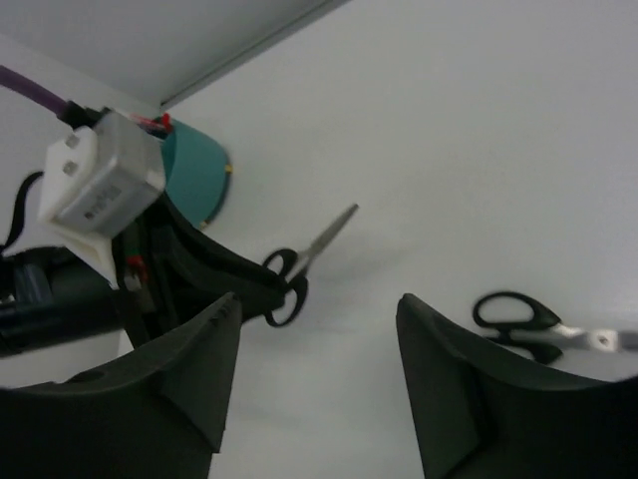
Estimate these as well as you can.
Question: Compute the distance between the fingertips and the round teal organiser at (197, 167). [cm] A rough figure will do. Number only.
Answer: 42

